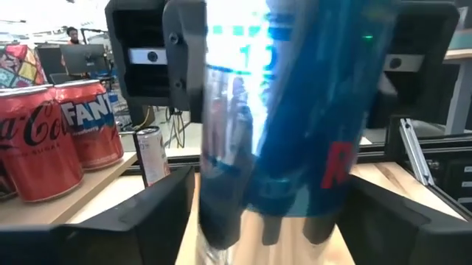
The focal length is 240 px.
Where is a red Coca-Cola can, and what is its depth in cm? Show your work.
Location: (43, 169)
Endpoints: (17, 90), (52, 197)
Size in pixels = sqrt((52 - 17)^2 + (197 - 90)^2) = 113 px
Real size: about 12.1 cm
Depth = focal length * real size / size in pixels = 240 * 12.1 / 113 = 25.7 cm
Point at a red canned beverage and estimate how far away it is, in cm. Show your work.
Location: (81, 95)
Endpoints: (76, 82), (108, 165)
Size in pixels = sqrt((108 - 76)^2 + (165 - 82)^2) = 89 px
Real size: about 12.0 cm
Depth = focal length * real size / size in pixels = 240 * 12.0 / 89 = 32.4 cm
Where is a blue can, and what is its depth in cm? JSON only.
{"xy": [297, 51], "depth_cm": 5.5}
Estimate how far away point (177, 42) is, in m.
0.124
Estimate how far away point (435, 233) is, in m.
0.053
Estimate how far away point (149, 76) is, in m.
0.156
